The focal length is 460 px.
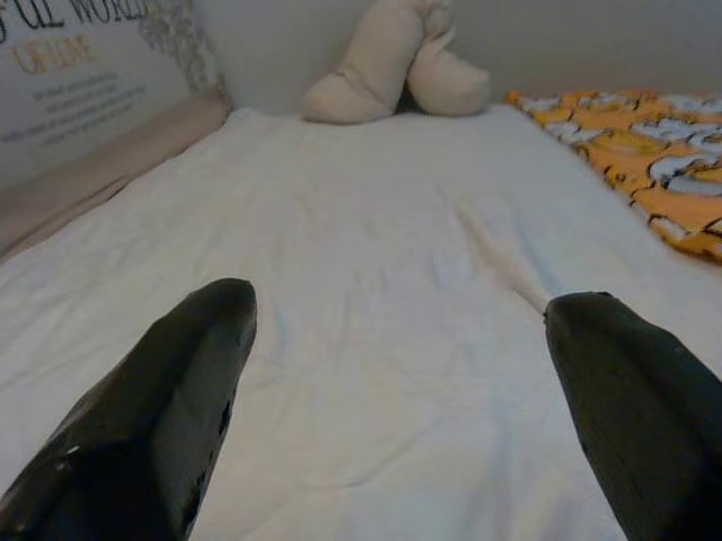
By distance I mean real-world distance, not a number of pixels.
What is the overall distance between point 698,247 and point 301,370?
424mm

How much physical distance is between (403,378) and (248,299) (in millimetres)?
253

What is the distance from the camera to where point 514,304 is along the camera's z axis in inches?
16.34

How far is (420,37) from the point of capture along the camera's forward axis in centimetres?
108.3

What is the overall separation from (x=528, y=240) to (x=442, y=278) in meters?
0.134

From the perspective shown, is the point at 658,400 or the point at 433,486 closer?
the point at 658,400

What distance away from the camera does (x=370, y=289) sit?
44.9 cm

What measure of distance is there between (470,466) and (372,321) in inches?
6.15

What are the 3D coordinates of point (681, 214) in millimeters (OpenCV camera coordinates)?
(370, -69, 534)

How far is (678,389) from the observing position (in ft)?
0.209

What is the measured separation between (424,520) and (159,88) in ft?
3.371

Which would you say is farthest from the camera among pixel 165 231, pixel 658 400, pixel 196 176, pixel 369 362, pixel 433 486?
pixel 196 176

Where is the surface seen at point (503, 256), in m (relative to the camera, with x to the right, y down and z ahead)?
(0.148, -0.018, 0.495)

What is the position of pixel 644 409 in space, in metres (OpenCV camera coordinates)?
(0.041, 0.020, 0.068)

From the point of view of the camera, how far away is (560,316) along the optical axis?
96 millimetres

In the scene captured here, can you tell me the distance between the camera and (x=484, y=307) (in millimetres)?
416

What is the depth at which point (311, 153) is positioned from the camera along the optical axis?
0.882 m

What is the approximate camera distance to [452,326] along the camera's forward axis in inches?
15.42

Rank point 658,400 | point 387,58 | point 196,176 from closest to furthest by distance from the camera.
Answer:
1. point 658,400
2. point 196,176
3. point 387,58

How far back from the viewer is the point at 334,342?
378 mm

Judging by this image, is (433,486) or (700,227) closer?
(433,486)

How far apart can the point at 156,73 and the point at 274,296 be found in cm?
78.6
